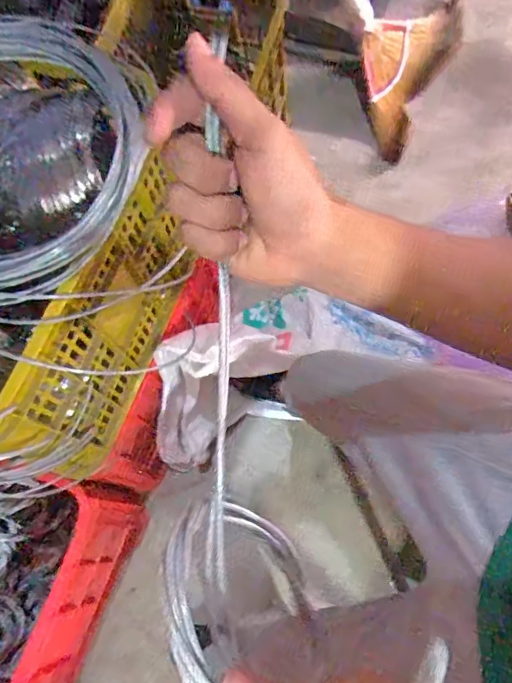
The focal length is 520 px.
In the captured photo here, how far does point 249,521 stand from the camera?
30.6 centimetres

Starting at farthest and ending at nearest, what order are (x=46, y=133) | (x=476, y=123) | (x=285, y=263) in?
(x=476, y=123) → (x=46, y=133) → (x=285, y=263)

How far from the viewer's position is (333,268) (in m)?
0.336

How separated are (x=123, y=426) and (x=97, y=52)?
54.9 cm

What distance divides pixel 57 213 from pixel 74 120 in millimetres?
110

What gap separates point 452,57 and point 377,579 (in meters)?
1.318

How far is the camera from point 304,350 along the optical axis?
1.005m

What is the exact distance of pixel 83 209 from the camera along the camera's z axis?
2.223 ft

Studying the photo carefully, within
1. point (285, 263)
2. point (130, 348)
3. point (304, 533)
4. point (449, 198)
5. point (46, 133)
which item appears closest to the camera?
point (285, 263)

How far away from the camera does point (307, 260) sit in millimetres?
327

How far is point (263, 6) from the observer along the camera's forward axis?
4.255 feet

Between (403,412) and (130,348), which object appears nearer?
(403,412)

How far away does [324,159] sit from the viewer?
147.7 cm

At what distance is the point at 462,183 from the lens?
1443mm

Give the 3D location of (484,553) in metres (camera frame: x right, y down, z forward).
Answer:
(0.202, 0.189, 0.437)

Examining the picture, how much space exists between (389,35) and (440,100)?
0.225 m

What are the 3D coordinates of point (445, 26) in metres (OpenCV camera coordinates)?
(0.511, -0.832, 1.478)

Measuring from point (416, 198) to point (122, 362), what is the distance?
102.5 centimetres

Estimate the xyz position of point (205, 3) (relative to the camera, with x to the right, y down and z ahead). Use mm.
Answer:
(-111, -757, 1286)

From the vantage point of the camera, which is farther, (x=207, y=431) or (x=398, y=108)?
(x=398, y=108)

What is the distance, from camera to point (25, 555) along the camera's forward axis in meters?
1.055

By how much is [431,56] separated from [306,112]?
35.4 cm
